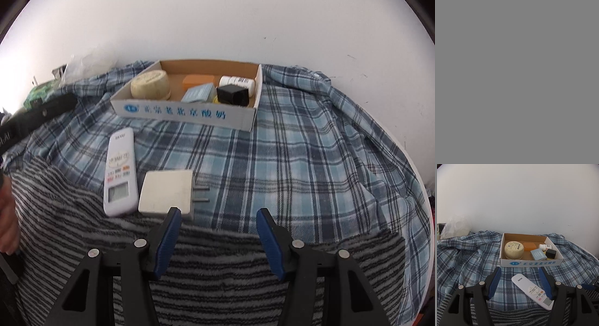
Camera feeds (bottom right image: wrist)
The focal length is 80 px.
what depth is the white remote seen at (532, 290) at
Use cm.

17.1 centimeters

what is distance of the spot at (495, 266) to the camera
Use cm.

25.2 centimeters

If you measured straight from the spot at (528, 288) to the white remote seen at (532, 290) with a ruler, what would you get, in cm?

1.3 centimeters

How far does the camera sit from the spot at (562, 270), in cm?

25.7 centimeters

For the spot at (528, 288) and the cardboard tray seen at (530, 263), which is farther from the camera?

The cardboard tray seen at (530, 263)

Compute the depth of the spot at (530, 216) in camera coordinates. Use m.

0.424 meters

